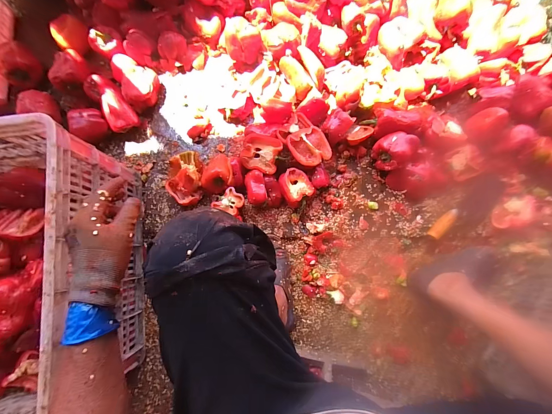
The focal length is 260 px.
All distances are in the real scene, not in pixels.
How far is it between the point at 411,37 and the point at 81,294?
902 millimetres

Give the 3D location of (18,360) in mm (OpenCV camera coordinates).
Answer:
(-479, 286, 483)

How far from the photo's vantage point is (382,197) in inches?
26.80

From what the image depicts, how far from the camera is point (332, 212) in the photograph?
67.3 centimetres

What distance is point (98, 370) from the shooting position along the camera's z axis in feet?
0.92

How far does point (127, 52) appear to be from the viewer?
2.337 feet

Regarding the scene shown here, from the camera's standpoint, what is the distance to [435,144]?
67.3cm

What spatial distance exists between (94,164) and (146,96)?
10.73 inches

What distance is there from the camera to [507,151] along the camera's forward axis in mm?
645

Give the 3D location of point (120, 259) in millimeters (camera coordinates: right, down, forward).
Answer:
(-187, 64, 313)

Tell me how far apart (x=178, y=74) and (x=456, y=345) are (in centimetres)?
101.4

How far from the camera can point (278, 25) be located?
695 mm

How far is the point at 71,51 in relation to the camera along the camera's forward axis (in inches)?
26.94

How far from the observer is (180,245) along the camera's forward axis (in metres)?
0.24

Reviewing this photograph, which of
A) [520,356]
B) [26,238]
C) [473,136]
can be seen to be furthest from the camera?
[473,136]

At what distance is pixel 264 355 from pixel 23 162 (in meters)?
0.65

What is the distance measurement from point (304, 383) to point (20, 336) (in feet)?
1.75

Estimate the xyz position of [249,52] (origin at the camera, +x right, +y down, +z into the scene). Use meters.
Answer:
(-0.072, -0.416, 0.702)

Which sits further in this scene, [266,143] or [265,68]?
[265,68]

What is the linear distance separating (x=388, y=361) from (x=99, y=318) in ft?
2.06

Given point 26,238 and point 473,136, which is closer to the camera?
point 26,238

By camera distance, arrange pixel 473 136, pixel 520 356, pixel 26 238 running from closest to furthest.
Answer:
pixel 520 356 < pixel 26 238 < pixel 473 136
